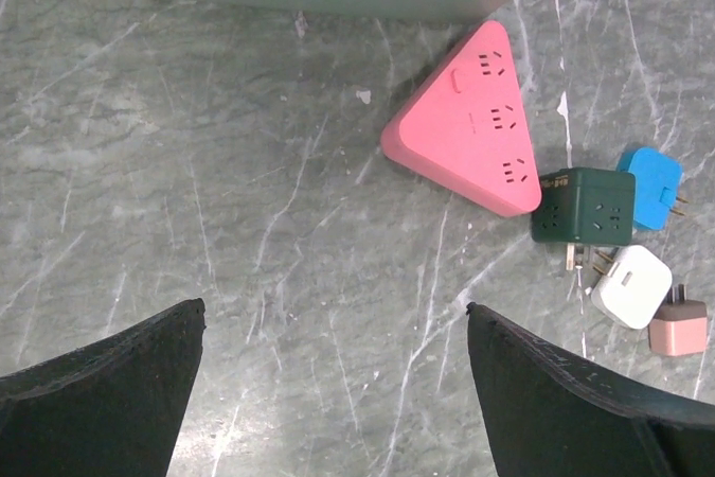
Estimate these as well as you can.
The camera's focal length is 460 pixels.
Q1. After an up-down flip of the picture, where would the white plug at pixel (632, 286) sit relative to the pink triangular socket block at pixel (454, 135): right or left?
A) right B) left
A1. A

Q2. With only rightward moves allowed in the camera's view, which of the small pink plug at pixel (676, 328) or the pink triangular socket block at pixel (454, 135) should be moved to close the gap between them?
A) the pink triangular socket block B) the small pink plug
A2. A

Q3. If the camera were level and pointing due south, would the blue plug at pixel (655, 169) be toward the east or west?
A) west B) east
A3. A

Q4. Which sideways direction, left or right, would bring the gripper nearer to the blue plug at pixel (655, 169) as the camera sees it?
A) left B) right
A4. B

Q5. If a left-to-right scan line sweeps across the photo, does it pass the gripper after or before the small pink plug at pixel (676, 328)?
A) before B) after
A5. A

